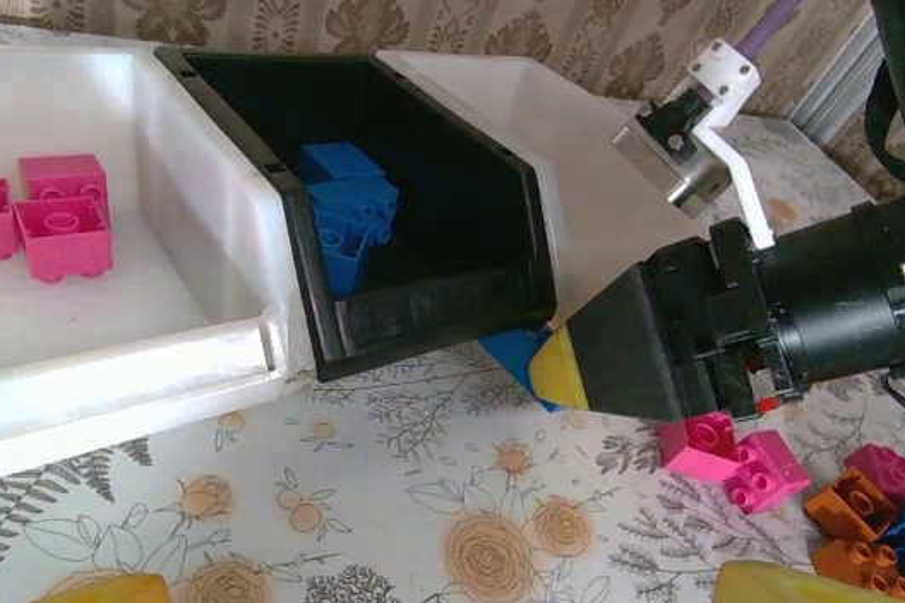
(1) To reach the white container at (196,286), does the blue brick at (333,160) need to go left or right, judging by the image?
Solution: Left.
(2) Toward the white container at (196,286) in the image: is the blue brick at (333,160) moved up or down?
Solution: Down.
